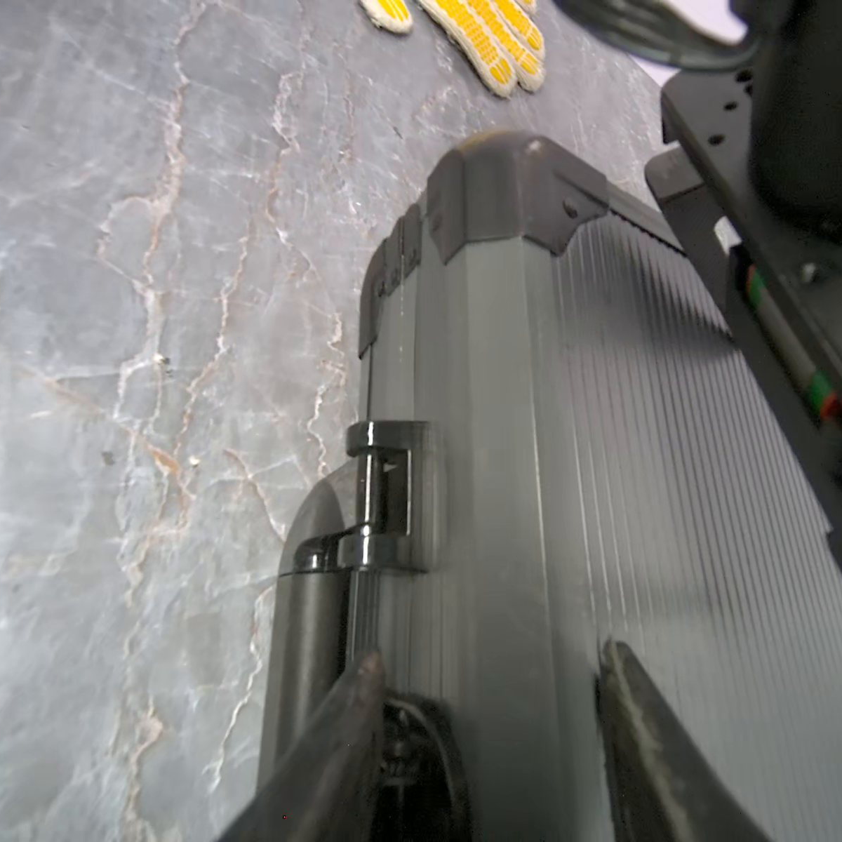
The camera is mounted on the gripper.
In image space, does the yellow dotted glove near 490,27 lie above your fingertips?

Yes.

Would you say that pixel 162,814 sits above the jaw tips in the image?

No.

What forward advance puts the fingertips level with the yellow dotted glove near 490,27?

Around 0.336 meters.

